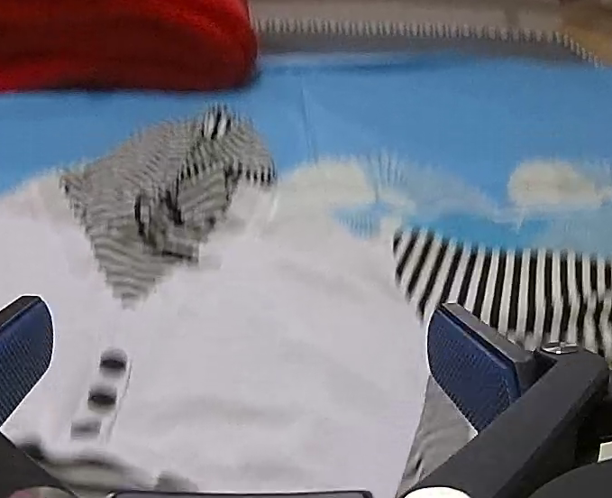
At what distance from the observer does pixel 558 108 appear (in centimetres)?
107.6

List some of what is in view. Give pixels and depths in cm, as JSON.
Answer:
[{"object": "bed cover", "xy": [427, 113], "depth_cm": 103.6}, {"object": "striped collar", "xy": [176, 186], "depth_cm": 71.5}, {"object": "small white garment", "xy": [247, 340], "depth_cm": 53.1}, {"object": "red blanket", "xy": [93, 15], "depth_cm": 101.7}]

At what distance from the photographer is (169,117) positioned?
1006 mm

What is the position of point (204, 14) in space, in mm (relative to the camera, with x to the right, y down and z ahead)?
(-166, -384, 1059)

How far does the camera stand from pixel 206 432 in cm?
44.0

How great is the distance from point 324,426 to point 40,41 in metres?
0.884

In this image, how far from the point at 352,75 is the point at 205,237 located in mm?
664

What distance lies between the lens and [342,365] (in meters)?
0.503

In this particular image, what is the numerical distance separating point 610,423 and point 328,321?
1.538 feet

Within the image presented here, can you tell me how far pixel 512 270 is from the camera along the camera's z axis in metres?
0.628

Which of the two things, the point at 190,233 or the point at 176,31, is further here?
the point at 176,31

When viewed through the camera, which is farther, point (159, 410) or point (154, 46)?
point (154, 46)

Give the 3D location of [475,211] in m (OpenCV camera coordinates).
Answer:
(0.193, -0.039, 0.753)

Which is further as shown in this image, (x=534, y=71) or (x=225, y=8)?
(x=534, y=71)

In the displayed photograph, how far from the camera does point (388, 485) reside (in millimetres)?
395

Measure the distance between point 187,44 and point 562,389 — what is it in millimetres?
1067

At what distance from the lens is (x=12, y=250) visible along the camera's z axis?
0.625 meters

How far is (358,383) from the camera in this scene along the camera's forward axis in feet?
1.590
